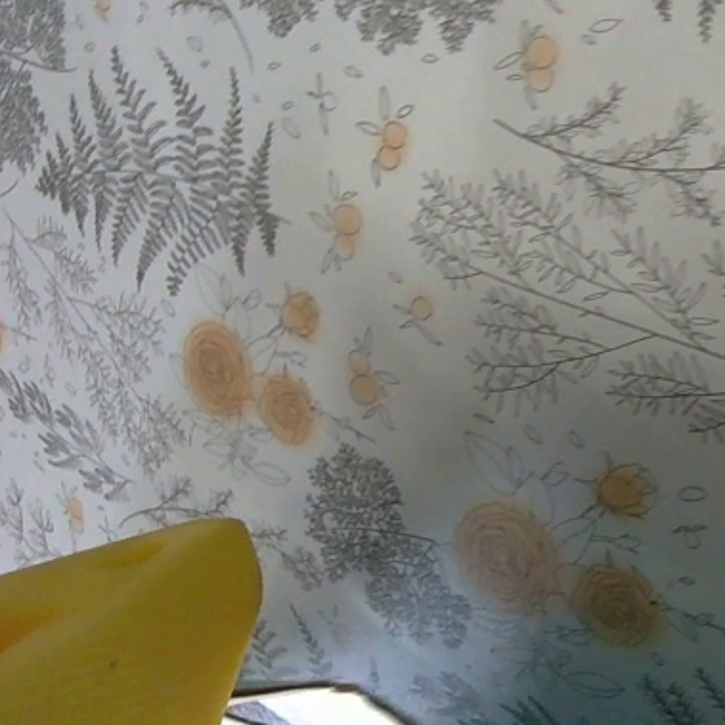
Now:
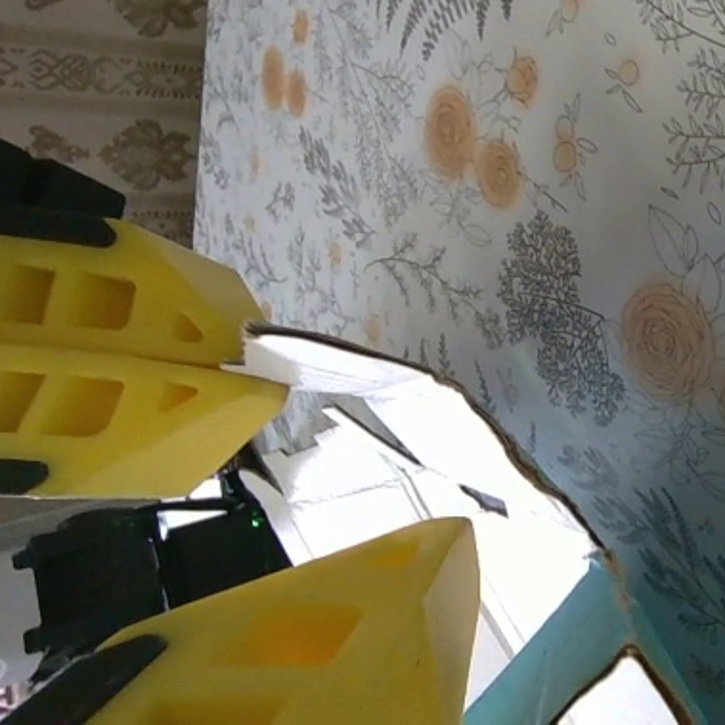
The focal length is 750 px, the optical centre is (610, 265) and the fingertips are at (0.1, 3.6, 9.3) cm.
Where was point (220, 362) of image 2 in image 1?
out of view
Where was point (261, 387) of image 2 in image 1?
out of view
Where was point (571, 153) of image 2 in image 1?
[370, 386]
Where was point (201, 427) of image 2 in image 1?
out of view
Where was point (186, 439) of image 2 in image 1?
out of view
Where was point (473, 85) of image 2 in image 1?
[240, 320]
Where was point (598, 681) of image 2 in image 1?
out of view
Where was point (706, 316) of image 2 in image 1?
[543, 528]
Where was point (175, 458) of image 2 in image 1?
out of view
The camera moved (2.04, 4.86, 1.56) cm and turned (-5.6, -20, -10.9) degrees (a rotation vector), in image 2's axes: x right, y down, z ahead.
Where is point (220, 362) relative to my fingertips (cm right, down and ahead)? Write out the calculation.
In image 1: out of view, so can't triangulate
Depth ≈ 13.7 cm
Right of the camera = (x - centre x) · depth / focal length = (220 - 610) · 13.7 / 750 = -7.1 cm
Down from the camera = (y - centre y) · depth / focal length = (362 - 265) · 13.7 / 750 = 1.8 cm
From the fingertips = (right, down, depth) - fingertips = (-7.1, 1.8, 13.7) - (0.1, 3.6, 9.3) = (-7.2, -1.8, 4.4) cm
Between the fingers? no
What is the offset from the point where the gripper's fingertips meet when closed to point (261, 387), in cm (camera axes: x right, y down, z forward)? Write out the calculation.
In image 1: out of view, so can't triangulate
Depth ≈ 14.0 cm
Right of the camera = (x - centre x) · depth / focal length = (261 - 610) · 14.0 / 750 = -6.5 cm
Down from the camera = (y - centre y) · depth / focal length = (387 - 265) · 14.0 / 750 = 2.3 cm
From the fingertips = (right, down, depth) - fingertips = (-6.5, 2.3, 14.0) - (0.1, 3.6, 9.3) = (-6.6, -1.3, 4.7) cm
Between the fingers? no
